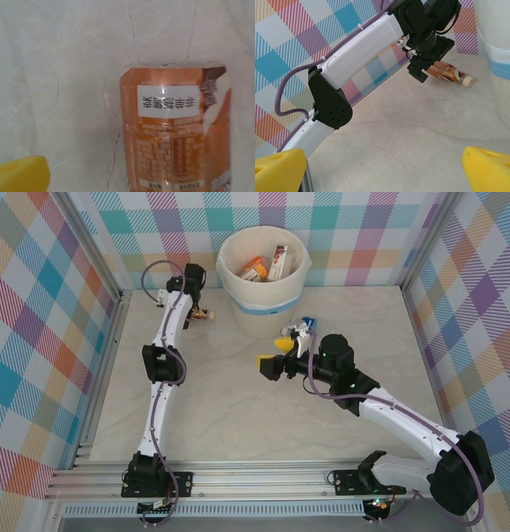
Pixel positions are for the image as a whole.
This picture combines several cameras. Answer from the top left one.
[INFO] EE-frame delta to the brown-labelled plastic bottle at <173, 145>: 7 mm to the right / 5 mm up / 7 mm forward
